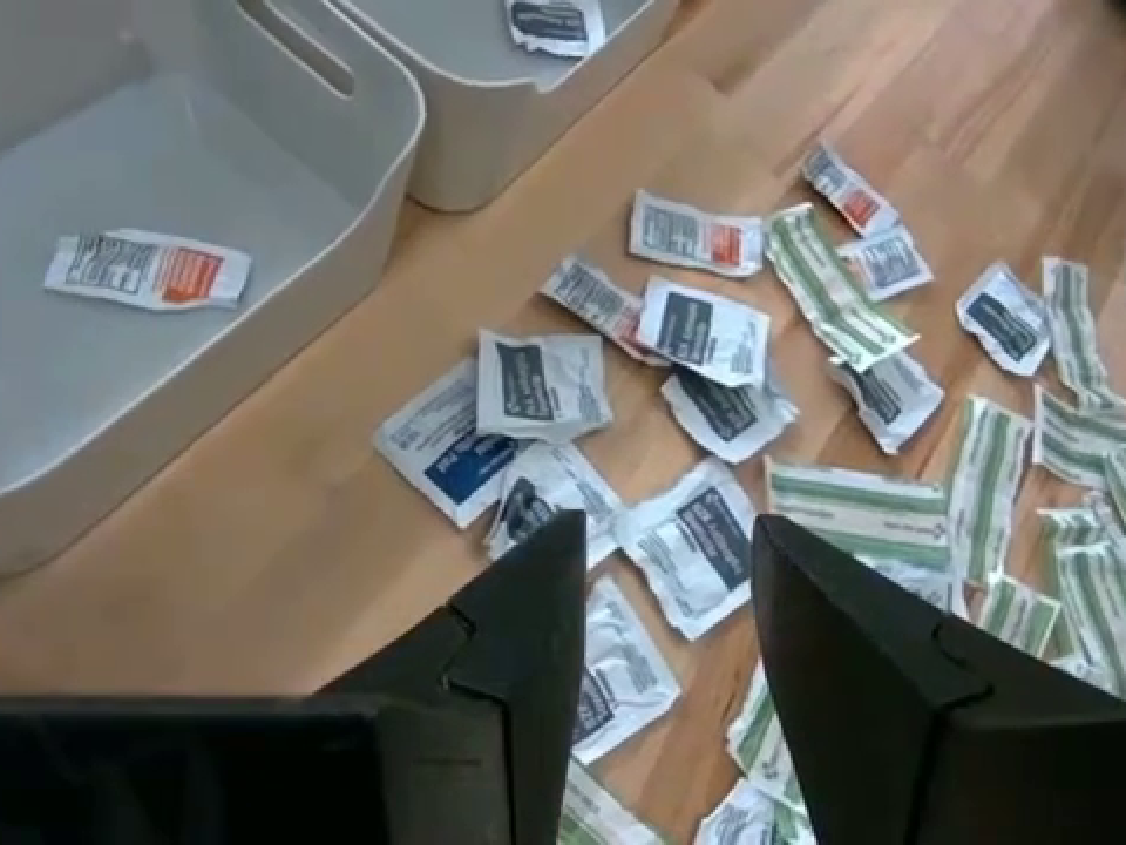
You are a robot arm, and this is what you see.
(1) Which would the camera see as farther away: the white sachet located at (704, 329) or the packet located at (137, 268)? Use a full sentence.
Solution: Seen from the camera, of the white sachet located at (704, 329) and the packet located at (137, 268) the further one is the white sachet.
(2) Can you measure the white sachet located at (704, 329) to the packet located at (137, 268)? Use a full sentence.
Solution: As the crow flies, the white sachet located at (704, 329) to the packet located at (137, 268) is 21.5 cm.
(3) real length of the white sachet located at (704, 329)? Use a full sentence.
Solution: The length of the white sachet located at (704, 329) is about 5.6 cm.
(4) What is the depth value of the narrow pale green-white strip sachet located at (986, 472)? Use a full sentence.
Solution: Along the camera's viewing axis, the narrow pale green-white strip sachet located at (986, 472) is 34.1 cm out.
